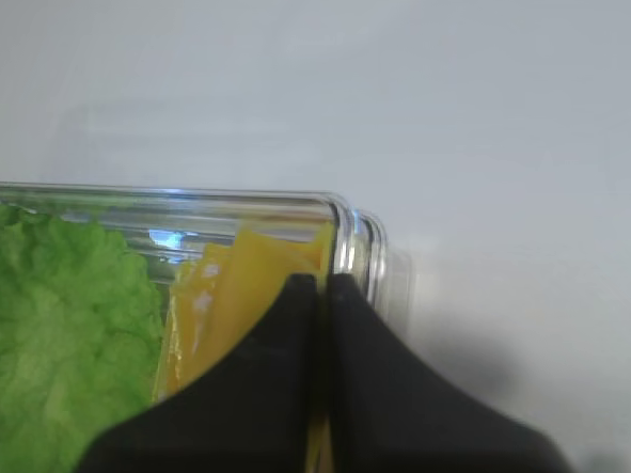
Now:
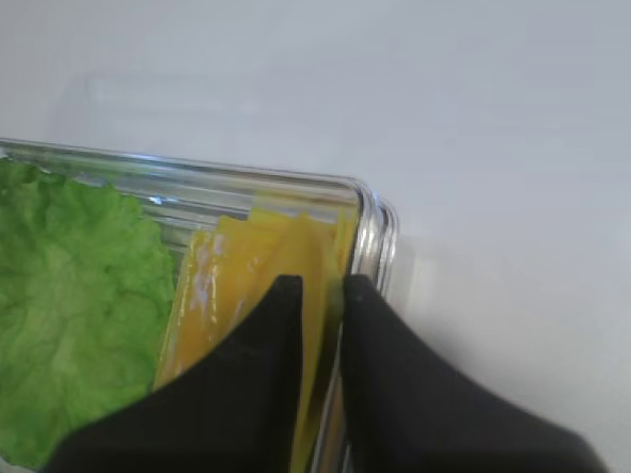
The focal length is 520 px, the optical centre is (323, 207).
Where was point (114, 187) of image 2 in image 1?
[99, 222]
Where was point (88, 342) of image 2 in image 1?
[79, 386]
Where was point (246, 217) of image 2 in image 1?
[231, 242]
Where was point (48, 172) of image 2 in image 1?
[33, 212]
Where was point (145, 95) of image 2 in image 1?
[131, 126]
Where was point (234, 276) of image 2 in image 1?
[220, 306]
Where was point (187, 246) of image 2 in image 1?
[174, 277]
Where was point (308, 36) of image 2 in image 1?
[288, 51]
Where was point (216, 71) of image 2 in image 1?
[199, 95]
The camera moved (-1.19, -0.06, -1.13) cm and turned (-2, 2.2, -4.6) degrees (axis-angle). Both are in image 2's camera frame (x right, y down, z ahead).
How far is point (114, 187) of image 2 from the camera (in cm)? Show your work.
Match in image 1: (99, 222)
Lens distortion: small
Corrected for the turn = (99, 222) rotated by (2, -2.2, 4.6) degrees = (75, 185)
Shift in x = 75 − 114 = -39 px
Pixels from centre = 75 − 323 = -248 px
Depth = (focal length × move right − pixels from centre × move ahead) / shift = (520 × (-1.19) − (-248) × (-1.13)) / (-39) = (-618.8 − 280.24) / (-39) = -899.04 / (-39) = 23.1 cm
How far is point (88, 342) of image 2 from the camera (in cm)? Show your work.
Match in image 1: (79, 386)
Lens distortion: small
Corrected for the turn = (79, 386) rotated by (2, -2.2, 4.6) degrees = (44, 348)
Shift in x = 44 − 88 = -44 px
Pixels from centre = 44 − 323 = -279 px
Depth = (focal length × move right − pixels from centre × move ahead) / shift = (520 × (-1.19) − (-279) × (-1.13)) / (-44) = (-618.8 − 315.27) / (-44) = -934.07 / (-44) = 21.2 cm
